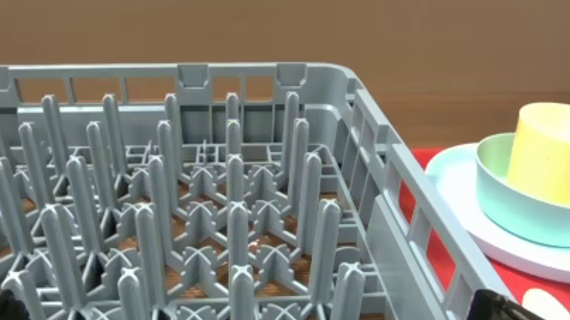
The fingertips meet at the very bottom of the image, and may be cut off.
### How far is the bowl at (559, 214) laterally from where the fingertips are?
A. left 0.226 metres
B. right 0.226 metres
B.

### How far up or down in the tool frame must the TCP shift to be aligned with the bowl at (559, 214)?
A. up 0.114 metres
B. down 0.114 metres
B.

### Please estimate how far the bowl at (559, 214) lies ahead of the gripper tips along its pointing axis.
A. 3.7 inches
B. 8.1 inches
B.

